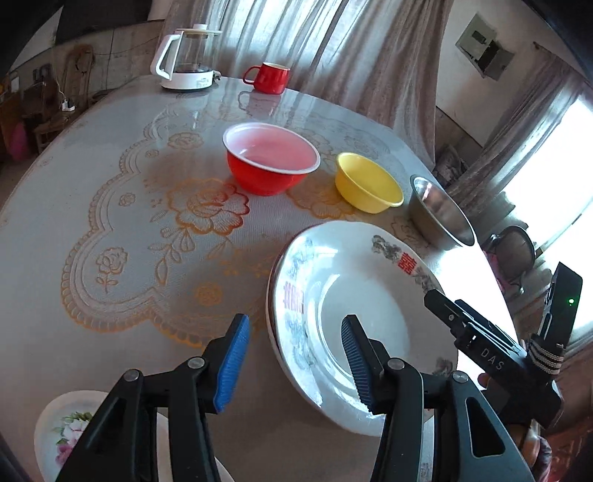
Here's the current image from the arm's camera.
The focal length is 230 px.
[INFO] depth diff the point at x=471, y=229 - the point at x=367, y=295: 12.6 centimeters
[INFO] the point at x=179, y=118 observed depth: 31.1 centimeters
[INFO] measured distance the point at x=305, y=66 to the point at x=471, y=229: 166.4 centimeters
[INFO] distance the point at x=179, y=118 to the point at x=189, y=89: 16.3 centimeters
